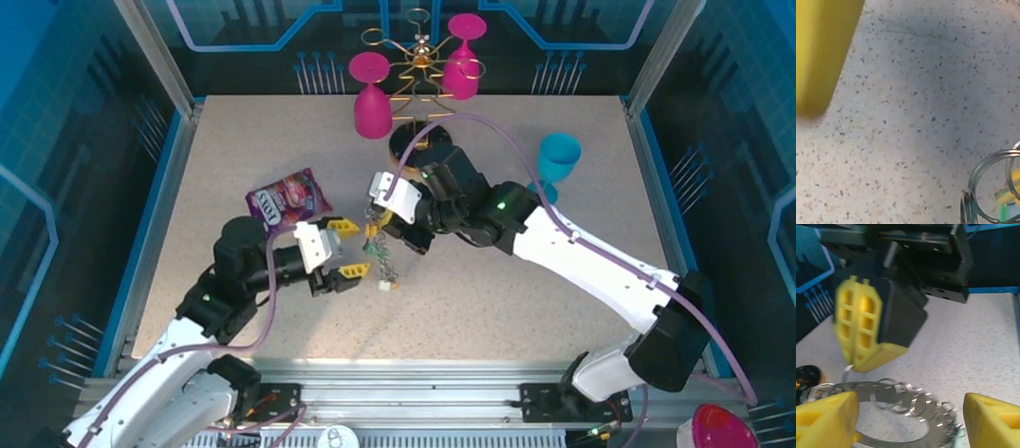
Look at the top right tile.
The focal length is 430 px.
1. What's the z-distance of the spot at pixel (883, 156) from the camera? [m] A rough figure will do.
0.35 m
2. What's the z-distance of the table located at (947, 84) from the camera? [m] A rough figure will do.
0.37 m
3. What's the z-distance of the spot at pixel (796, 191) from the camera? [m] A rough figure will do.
0.34 m
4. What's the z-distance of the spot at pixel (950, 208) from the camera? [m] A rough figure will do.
0.33 m
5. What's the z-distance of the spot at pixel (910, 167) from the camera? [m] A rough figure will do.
0.35 m
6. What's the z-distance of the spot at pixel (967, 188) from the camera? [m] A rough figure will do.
0.34 m
